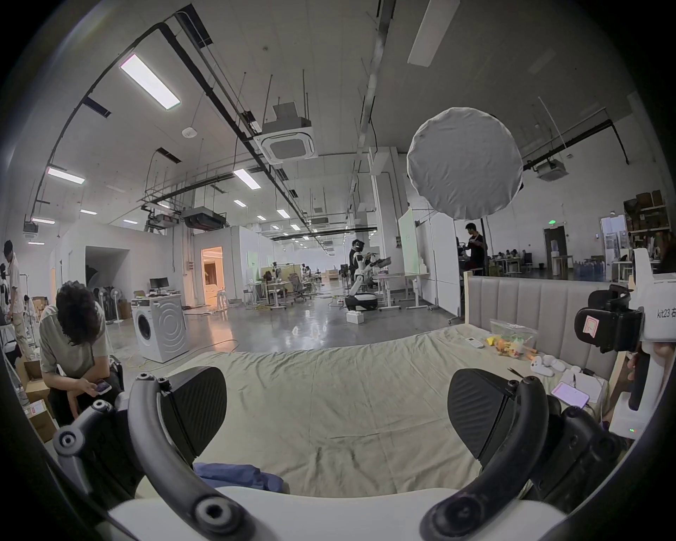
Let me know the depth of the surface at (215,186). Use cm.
646.4
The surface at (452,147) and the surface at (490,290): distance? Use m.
0.939
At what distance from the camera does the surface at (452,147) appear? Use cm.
99.4
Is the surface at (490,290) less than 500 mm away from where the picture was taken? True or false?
false
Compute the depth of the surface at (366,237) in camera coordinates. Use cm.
779.0
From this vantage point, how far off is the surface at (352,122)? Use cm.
473.8
